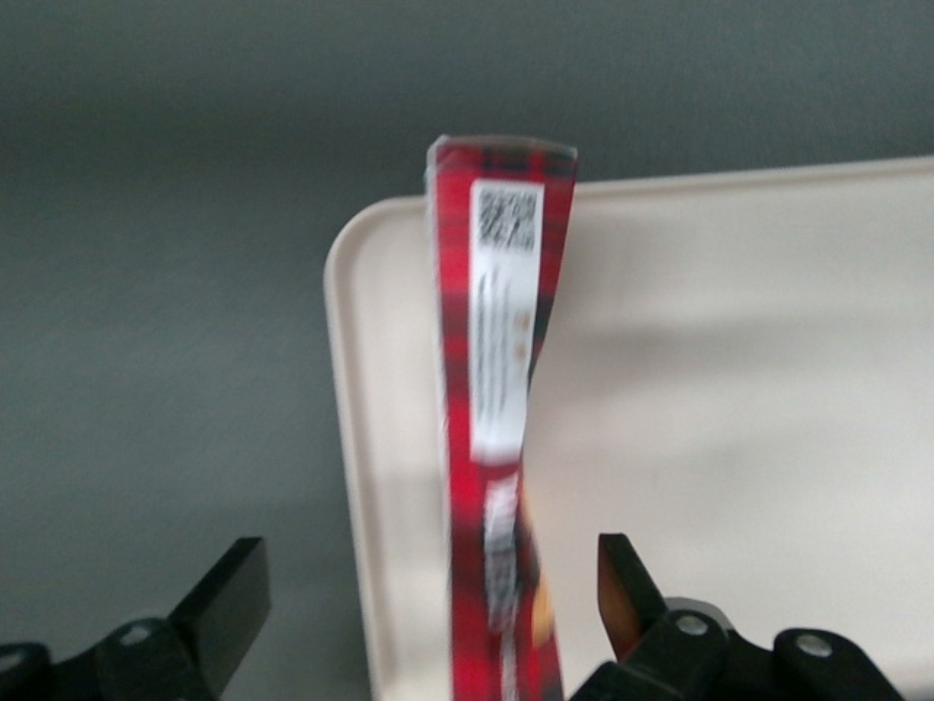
Query: Give the depth of the red cookie box @ [493, 365] relative to the camera. Roughly is fine. Reply in plain English.
Result: The distance between the lens and the red cookie box @ [493, 365] is 15 centimetres.
Query: In the wrist view, how should the gripper be shifted to sit in line with the red cookie box @ [493, 365]? Roughly is fine. Reply in plain English.
Result: Lining up the fingers on the red cookie box @ [493, 365] means moving them 2 centimetres right and 5 centimetres up.
Query: To grab the tray @ [350, 438], do I steer left or right? Reply in plain English.
Result: Measured against the claw, the tray @ [350, 438] lies left.
Query: The tray @ [350, 438] — how far ahead of the fingertips along the approach axis? Roughly is fine. Reply in plain English.
Result: The along-axis distance from the fingertips to the tray @ [350, 438] works out to 11 centimetres.
